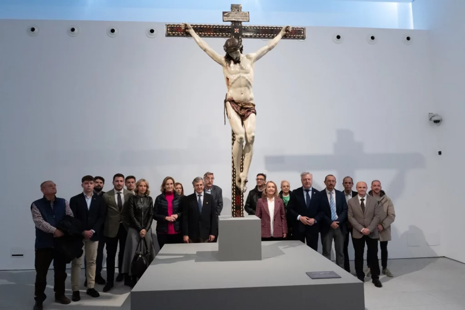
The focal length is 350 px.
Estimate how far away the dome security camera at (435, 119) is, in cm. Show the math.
Opposite edges: (428, 118), (442, 118)
Actual size: about 23.9 cm
Size in the image = 442 - 428 = 14 px
Distance from the camera = focal length * actual size / size in the image = 350 * 23.9 / 14 = 597.5 cm
